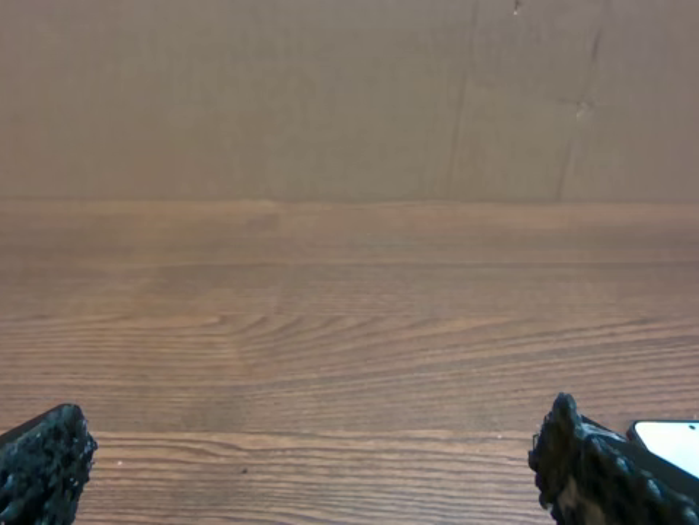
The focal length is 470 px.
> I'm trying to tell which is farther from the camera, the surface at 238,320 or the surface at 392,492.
The surface at 238,320.
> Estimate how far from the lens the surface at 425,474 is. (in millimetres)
277 mm.
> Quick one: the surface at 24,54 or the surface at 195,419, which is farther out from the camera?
The surface at 24,54.
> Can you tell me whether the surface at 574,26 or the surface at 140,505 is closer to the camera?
The surface at 140,505.
